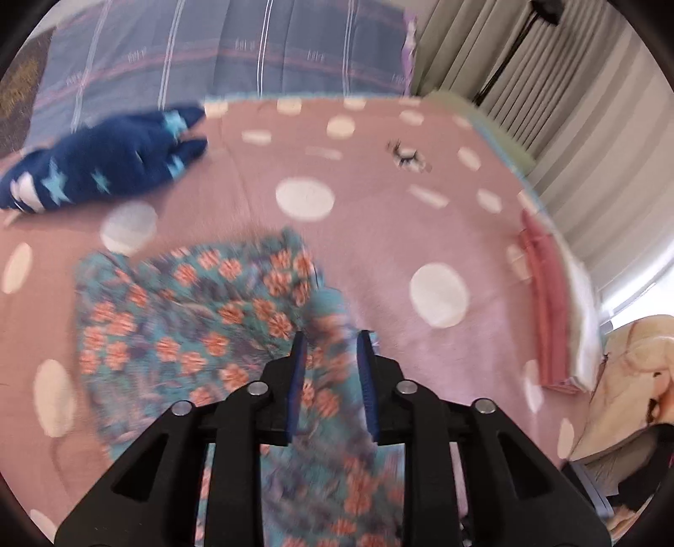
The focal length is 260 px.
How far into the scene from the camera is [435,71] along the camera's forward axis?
3.120 feet

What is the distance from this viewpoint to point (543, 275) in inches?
11.57

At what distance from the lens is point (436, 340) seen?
233mm

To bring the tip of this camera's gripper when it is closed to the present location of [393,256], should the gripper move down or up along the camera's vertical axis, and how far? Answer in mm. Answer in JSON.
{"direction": "up", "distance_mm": 53}

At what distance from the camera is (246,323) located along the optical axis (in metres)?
0.18

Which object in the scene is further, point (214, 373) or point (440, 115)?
point (440, 115)

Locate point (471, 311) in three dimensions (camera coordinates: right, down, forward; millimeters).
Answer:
(151, 42, 256)

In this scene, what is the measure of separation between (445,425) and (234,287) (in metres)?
0.18

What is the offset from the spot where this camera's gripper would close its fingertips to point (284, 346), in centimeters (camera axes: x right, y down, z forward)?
(-3.6, 1.9, 5.4)

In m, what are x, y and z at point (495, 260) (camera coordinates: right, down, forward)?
(0.224, -0.018, 0.311)

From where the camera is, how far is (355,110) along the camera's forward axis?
60.2 centimetres

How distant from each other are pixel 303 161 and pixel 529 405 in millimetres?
441

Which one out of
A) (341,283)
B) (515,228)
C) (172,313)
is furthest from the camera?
(515,228)

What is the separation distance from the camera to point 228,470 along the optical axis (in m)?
0.04

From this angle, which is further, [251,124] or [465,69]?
[465,69]

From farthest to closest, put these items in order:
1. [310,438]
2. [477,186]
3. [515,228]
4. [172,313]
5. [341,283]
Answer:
[477,186]
[515,228]
[341,283]
[172,313]
[310,438]

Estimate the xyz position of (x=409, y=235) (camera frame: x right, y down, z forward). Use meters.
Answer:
(0.088, -0.045, 0.292)

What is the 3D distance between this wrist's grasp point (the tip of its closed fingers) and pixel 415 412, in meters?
0.07

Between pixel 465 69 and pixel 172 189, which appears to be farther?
pixel 465 69

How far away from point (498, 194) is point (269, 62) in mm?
759

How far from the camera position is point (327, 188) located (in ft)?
1.01

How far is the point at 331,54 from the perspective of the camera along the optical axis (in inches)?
26.32

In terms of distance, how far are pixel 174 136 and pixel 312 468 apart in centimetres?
36.4

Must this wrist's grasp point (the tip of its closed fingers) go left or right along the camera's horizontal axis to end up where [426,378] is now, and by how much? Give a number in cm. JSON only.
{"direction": "right", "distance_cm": 8.4}

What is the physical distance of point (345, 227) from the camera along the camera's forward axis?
0.908ft

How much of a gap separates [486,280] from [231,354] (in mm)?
290

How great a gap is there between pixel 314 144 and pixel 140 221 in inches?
15.41
